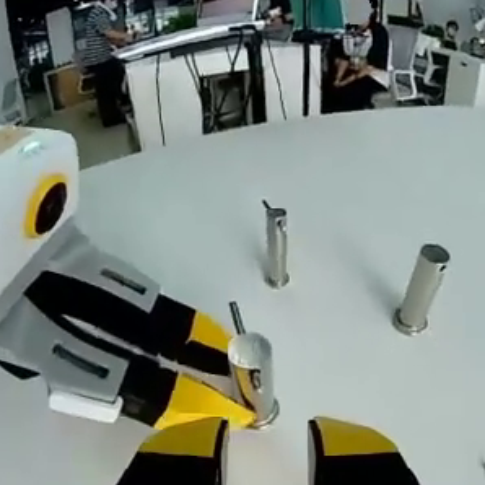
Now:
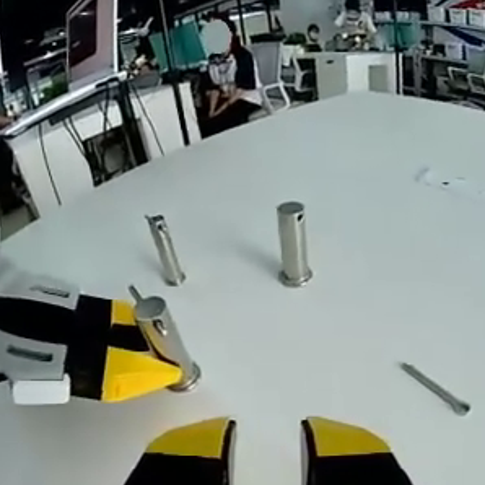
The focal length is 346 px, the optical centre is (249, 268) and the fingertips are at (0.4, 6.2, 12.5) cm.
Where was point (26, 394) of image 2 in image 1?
[66, 405]
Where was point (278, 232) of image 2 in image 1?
[412, 273]
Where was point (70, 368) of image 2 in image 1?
[126, 393]
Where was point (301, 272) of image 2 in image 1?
[418, 321]
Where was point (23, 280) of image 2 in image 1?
[94, 260]
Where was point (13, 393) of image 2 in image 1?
[51, 399]
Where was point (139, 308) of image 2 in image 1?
[236, 344]
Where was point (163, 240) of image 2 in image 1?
[278, 237]
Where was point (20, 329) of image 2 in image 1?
[76, 325]
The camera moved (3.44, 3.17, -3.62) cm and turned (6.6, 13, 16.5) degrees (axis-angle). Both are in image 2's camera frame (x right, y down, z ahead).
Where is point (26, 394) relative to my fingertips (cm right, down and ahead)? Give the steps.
Match in image 1: (66, 405)
Lens distortion: large, but it has little effect on this depth
Without the rotation = (66, 405) rotated by (-6.6, -13, -16.5) degrees = (0, 551)
Disparity in y = 551 - 394 = 157 px
Pixels from centre = 551 - 268 = 283 px
Depth = (focal length * move down - pixels from centre * move ahead) / disparity = (346 * 3.17 - 283 * (-3.62)) / 157 = (1096.82 - (-1024.46)) / 157 = 2121.28 / 157 = 13.5 cm
Right of the camera: about -10.9 cm
Down from the camera: about 6.2 cm
From the fingertips = (right, down, depth) - fingertips = (-10.9, 6.2, 13.5) - (0.4, 6.2, 12.5) = (-11.3, 0.0, 1.0) cm
Would closing now pinch that exact spot? no
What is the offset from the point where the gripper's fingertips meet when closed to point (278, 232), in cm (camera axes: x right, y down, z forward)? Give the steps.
Match in image 1: (412, 273)
Lens distortion: too large to triangulate
Depth: about 25.7 cm
Right of the camera = (x - centre x) * depth / focal length = (278 - 249) * 25.7 / 346 = 2.2 cm
Down from the camera = (y - centre y) * depth / focal length = (232 - 268) * 25.7 / 346 = -2.7 cm
From the fingertips = (right, down, depth) - fingertips = (2.2, -2.7, 25.7) - (0.4, 6.2, 12.5) = (1.8, -8.9, 13.2) cm
Would closing now pinch that exact spot? no
